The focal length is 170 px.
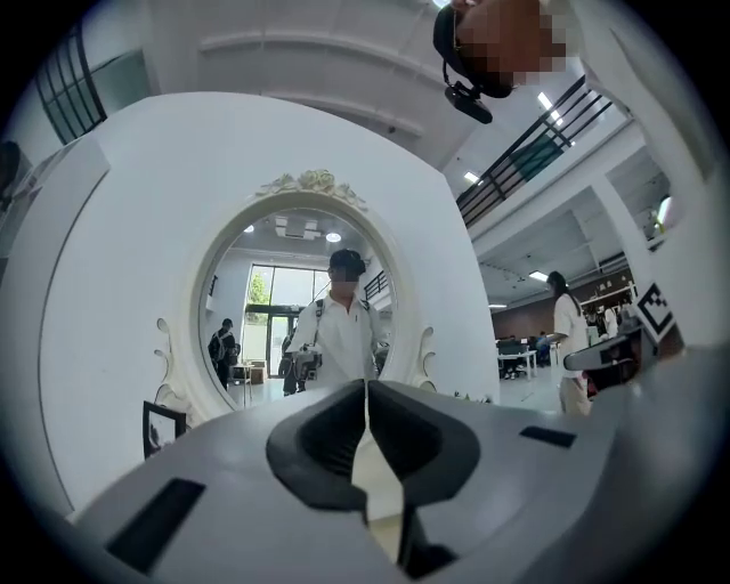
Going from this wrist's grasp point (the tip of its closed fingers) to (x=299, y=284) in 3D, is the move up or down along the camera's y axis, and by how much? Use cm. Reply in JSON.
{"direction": "up", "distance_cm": 7.6}

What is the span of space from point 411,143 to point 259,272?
5.258 meters

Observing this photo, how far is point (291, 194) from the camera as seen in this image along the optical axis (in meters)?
0.408

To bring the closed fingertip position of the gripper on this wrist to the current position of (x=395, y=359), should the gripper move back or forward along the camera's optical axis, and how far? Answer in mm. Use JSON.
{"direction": "forward", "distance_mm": 259}

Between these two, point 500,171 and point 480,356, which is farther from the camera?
point 500,171

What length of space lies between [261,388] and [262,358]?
6.2 centimetres

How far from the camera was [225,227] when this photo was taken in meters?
0.321

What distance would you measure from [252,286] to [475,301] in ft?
2.337

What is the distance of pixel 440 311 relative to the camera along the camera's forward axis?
0.494 metres

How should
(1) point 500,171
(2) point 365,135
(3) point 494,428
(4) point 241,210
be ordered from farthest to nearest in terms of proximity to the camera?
(1) point 500,171 > (2) point 365,135 > (4) point 241,210 > (3) point 494,428

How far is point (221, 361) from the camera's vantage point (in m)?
0.284

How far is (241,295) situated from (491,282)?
4856 millimetres

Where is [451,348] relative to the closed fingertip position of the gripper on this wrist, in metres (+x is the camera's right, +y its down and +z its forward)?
(0.257, 0.110, 0.361)

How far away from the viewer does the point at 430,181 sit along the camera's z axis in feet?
2.432

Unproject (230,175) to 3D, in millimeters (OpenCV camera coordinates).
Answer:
(-384, -348, 369)

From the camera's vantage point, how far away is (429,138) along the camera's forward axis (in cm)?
330.7

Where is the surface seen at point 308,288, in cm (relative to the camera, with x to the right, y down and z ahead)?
(-13.3, -1.5, 41.2)

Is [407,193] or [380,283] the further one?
[407,193]

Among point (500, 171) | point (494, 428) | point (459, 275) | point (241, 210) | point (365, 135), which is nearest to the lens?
point (494, 428)

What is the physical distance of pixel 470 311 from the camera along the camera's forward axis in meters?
0.551

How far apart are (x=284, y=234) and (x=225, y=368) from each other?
354 mm

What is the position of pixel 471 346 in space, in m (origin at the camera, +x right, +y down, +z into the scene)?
(0.363, 0.174, 0.505)

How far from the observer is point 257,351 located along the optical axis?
1.059 feet

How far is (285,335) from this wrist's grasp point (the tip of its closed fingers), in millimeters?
308

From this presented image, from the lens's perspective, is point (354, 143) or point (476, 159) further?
point (476, 159)

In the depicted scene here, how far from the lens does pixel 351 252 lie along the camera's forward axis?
46.6cm

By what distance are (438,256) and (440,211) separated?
0.869 feet
